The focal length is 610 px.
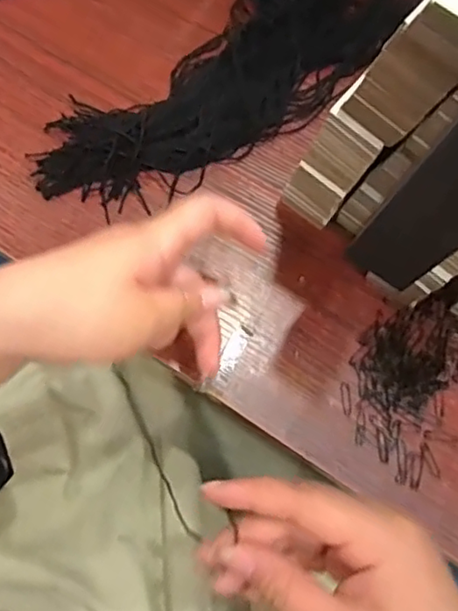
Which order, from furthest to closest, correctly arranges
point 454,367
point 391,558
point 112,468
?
point 112,468 → point 454,367 → point 391,558

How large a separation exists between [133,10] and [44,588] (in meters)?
0.41

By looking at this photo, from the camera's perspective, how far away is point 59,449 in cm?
47.2

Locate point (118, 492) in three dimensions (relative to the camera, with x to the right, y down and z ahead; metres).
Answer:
(-0.088, 0.140, 0.480)

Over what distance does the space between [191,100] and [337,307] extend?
0.541ft

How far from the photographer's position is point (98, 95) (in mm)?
406

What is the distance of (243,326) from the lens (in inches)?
14.98

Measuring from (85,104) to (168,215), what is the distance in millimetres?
163

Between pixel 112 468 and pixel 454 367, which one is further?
pixel 112 468

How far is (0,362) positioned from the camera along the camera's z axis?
272 millimetres

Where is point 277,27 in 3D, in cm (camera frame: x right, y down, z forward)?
(3.2, -19.4, 41.1)

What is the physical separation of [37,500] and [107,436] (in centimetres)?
7.4

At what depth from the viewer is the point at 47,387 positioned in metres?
0.51

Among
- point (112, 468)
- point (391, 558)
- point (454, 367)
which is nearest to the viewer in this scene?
point (391, 558)

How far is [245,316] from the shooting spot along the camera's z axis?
382mm

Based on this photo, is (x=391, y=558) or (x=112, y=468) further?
(x=112, y=468)

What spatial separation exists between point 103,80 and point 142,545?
0.33 m

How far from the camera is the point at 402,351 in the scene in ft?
1.28

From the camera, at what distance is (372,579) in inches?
10.61

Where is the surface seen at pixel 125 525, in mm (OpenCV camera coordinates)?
(-78, 157, 460)

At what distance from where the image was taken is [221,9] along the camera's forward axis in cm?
44.3

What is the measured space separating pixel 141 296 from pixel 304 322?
14.6cm
